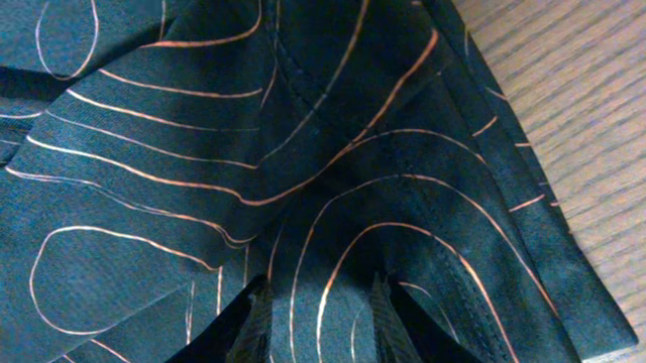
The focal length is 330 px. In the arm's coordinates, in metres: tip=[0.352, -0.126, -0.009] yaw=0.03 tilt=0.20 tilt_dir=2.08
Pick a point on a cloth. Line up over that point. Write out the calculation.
Cloth: at (202, 151)
Spot straight below the gripper: (319, 299)
Offset right in the image ≈ -0.032 m
Offset up in the image ≈ 0.043 m
Image right, in the arm's axes = (cos(yaw), sin(yaw)) = (cos(0.03), sin(0.03)) = (1.000, 0.030)
Image up, in the arm's axes = (-sin(yaw), cos(yaw)) = (-0.030, 1.000)
Move = offset right × image right + offset up × image up = -0.032 × (1.000, 0.030) + 0.043 × (-0.030, 1.000) = (-0.033, 0.042) m
Goal = tip + move = (0.352, -0.126) + (-0.033, 0.042) = (0.319, -0.084) m
Length of the move = √((-0.033)² + 0.042²) = 0.053 m
Lined up before the move (within 0.02 m)? 0.053 ≥ 0.02, so no
